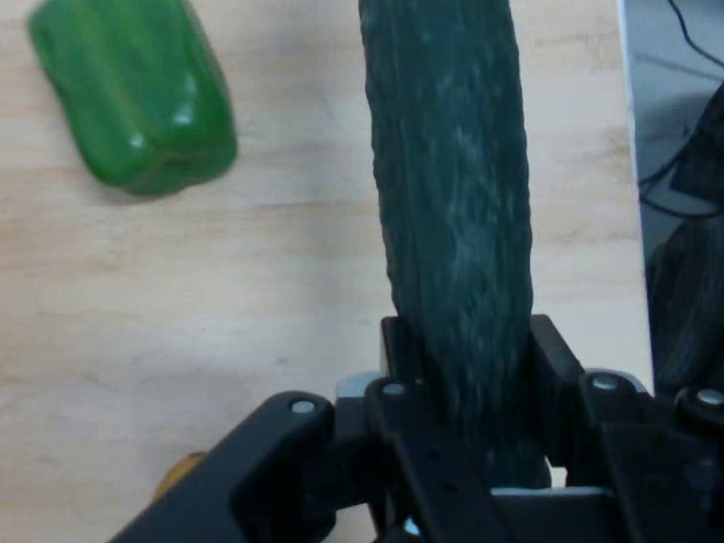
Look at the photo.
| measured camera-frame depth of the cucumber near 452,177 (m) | 0.172 |
